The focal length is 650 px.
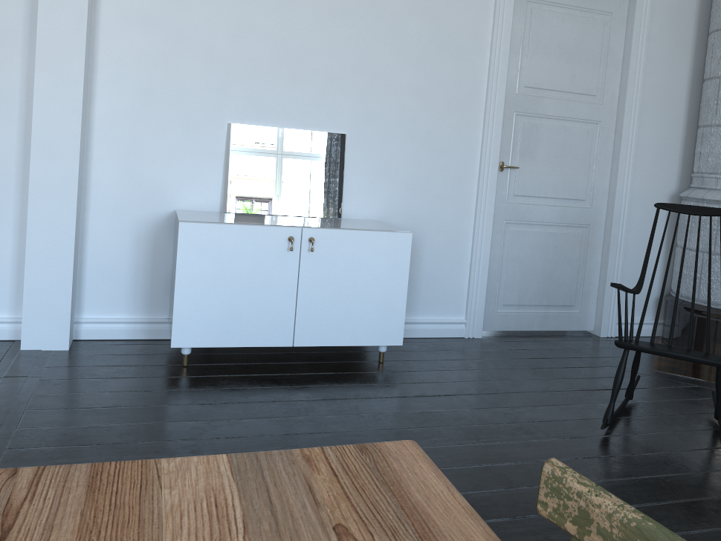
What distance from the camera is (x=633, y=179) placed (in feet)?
14.8

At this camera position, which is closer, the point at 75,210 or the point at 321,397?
the point at 321,397

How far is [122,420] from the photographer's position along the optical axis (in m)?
2.67

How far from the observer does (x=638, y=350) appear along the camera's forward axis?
2.90 metres

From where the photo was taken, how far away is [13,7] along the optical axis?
3201mm

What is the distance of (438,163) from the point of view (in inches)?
160

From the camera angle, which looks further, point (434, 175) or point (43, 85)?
point (434, 175)

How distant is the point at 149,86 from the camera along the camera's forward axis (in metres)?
3.47

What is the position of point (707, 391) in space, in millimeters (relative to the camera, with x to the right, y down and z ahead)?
(1885, 650, 3651)

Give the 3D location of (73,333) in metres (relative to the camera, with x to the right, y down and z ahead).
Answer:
(-1.55, 0.33, 3.58)

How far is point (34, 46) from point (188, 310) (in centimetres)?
158

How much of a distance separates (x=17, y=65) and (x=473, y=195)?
271 cm

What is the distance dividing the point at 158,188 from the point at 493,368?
6.93ft

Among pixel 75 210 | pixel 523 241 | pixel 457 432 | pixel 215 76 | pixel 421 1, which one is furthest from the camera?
pixel 523 241

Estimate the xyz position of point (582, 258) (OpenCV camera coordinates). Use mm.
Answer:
(1544, -83, 4574)

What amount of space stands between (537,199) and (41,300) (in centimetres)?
306

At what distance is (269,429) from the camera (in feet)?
8.86

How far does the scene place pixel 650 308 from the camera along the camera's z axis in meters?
4.75

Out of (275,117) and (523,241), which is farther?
(523,241)

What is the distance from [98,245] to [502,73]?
2.62 m

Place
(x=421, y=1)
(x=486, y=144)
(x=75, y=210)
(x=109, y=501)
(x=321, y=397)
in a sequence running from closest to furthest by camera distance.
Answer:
(x=109, y=501), (x=321, y=397), (x=75, y=210), (x=421, y=1), (x=486, y=144)

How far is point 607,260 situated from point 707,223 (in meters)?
0.67

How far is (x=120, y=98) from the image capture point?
3435 mm
